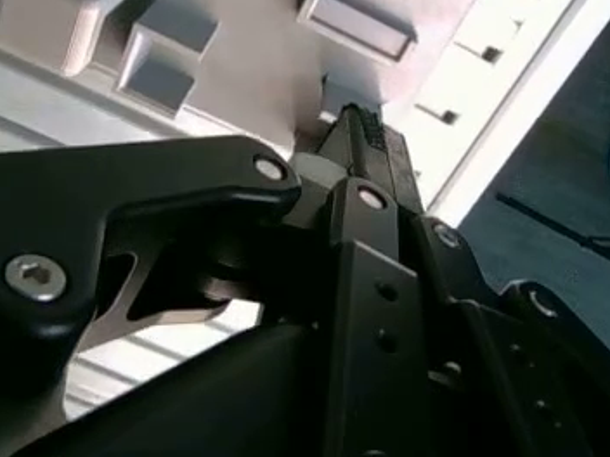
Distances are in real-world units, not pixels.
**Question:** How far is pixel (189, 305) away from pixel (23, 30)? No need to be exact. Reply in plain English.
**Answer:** The vector from pixel (189, 305) to pixel (23, 30) has a length of 131 mm.

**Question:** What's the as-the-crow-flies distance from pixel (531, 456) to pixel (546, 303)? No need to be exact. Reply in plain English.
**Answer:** In the real scene, pixel (531, 456) and pixel (546, 303) are separated by 50 mm, point to point.

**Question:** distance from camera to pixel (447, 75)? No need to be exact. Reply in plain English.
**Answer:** In this image, the depth of pixel (447, 75) is roughly 350 mm.

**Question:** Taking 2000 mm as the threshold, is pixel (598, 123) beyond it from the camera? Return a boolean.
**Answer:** false

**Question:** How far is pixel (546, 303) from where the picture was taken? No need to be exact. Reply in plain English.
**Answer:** Pixel (546, 303) has a depth from the camera of 123 mm.

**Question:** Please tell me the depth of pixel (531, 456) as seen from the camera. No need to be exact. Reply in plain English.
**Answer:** In this image, the depth of pixel (531, 456) is roughly 78 mm.

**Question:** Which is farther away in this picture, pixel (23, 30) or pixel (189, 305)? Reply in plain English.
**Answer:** As for pixel (23, 30) and pixel (189, 305), the farther away is pixel (23, 30).

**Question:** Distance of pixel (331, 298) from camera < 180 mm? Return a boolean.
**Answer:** true

